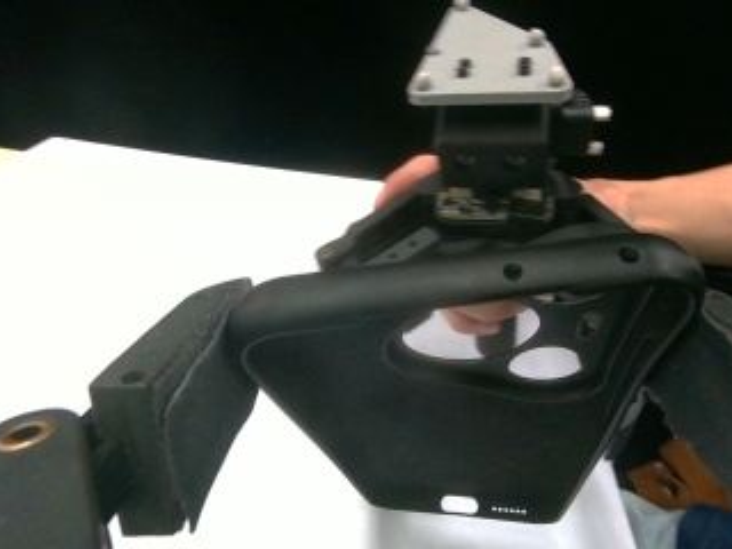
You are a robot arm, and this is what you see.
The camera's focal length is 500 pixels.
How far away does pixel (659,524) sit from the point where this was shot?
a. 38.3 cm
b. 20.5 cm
a
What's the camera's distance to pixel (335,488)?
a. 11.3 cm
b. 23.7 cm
b
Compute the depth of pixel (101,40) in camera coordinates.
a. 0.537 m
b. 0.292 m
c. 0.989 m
c
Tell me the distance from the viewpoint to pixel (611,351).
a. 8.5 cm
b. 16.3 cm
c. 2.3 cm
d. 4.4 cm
a
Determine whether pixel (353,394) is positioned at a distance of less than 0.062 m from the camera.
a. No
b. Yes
a
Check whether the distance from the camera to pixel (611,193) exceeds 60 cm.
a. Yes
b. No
b
